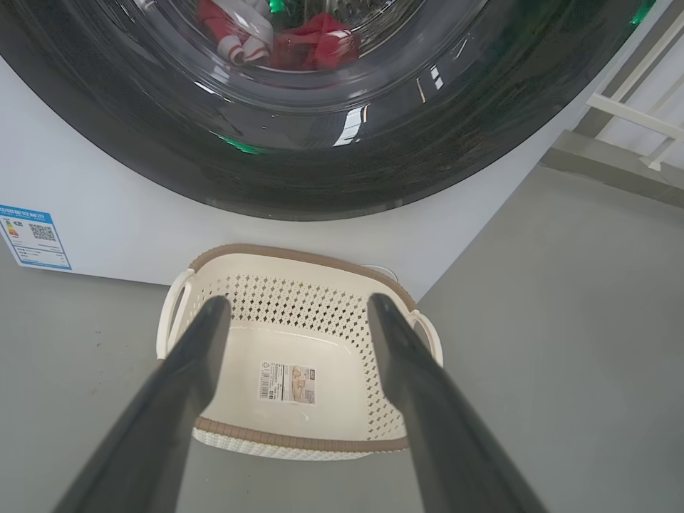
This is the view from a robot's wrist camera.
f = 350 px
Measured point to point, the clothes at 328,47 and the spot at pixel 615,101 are 136.8 cm apart.
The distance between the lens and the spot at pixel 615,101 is 126.6 cm.
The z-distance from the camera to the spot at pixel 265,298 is 48.6 cm.
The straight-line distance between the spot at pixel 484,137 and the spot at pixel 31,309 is 57.2 cm.
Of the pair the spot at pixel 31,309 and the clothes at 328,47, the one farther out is the spot at pixel 31,309.
